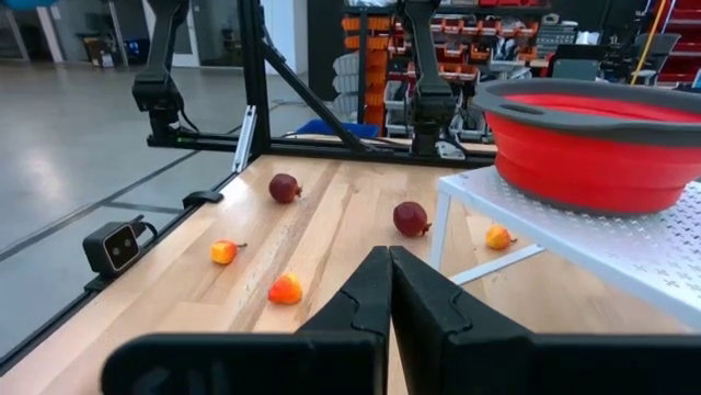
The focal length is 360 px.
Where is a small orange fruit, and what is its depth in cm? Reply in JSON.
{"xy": [286, 290], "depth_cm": 36.9}
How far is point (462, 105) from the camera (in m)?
2.37
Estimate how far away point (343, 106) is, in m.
3.01
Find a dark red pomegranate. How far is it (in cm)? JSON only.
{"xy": [412, 224], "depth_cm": 48.5}
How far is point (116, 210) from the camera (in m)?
2.25
